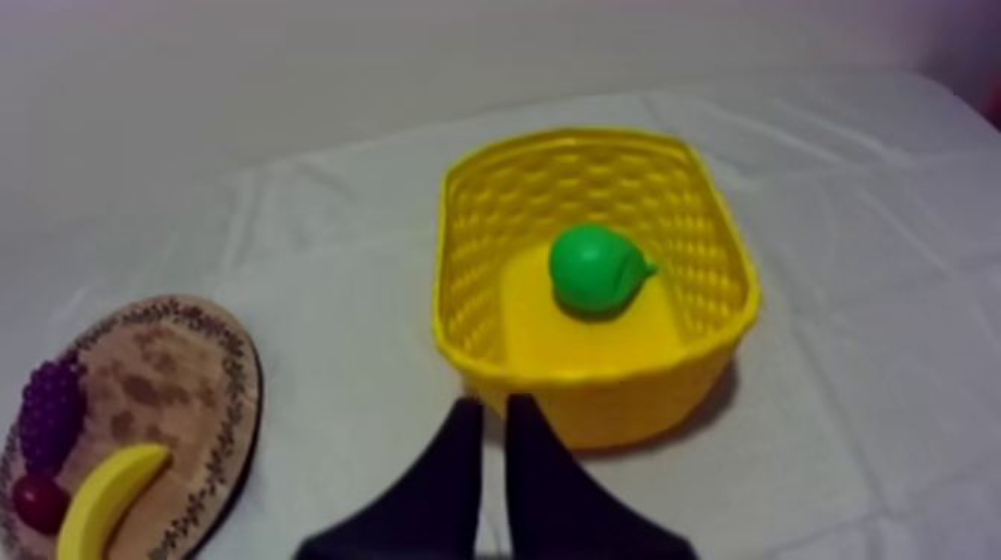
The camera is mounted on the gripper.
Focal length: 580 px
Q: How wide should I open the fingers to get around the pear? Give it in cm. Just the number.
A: 7
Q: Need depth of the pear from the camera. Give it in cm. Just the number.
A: 40
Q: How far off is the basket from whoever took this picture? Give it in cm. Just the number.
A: 44
